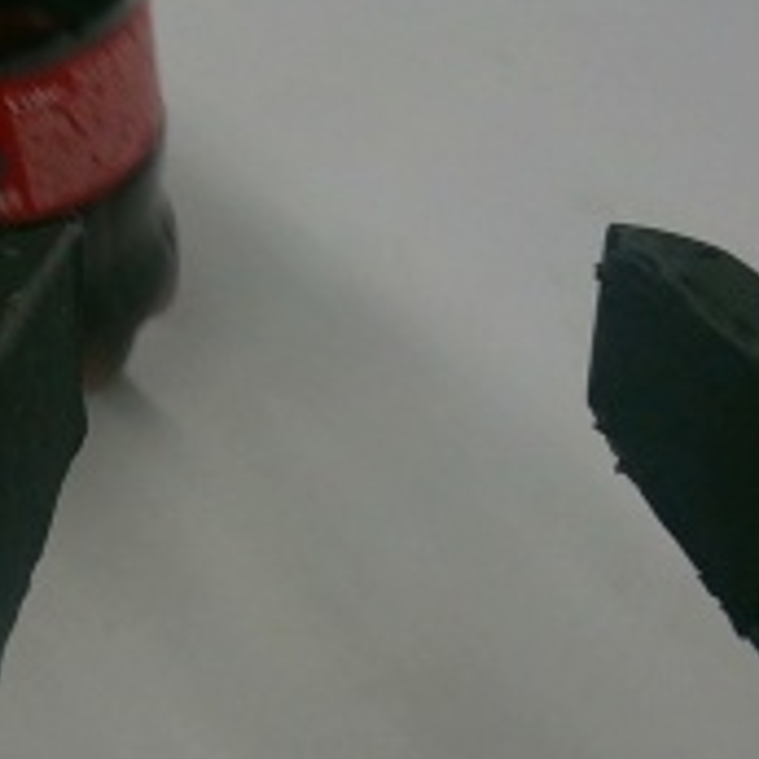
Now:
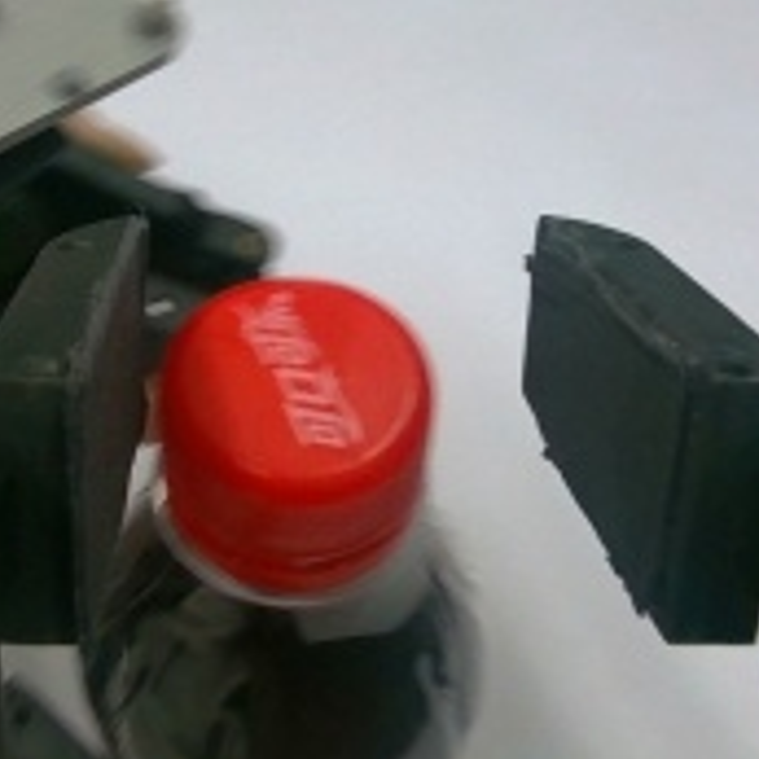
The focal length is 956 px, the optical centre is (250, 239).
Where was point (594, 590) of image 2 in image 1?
[298, 280]
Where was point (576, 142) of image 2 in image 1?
out of view
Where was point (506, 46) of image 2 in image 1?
out of view
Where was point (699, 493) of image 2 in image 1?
on the gripper
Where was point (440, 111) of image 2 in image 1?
out of view
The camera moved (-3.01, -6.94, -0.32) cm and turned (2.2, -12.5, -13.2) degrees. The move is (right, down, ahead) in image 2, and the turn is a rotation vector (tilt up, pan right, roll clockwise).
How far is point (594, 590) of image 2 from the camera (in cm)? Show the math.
Match in image 1: (298, 280)
Lens distortion: small
Without the rotation = (298, 280) rotated by (-2.2, 12.5, 13.2) degrees = (496, 354)
Disparity in y = 354 - 590 = -236 px
Pixels from centre = 354 - 239 = 115 px
Depth = (focal length * move down - pixels from centre * move ahead) / disparity = (956 * (-6.94) - 115 * (-0.32)) / (-236) = (-6634.64 - (-36.8)) / (-236) = -6597.84 / (-236) = 28.0 cm
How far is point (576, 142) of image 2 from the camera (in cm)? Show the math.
Match in image 1: out of view, so can't triangulate
Estimated depth ≈ 41.6 cm
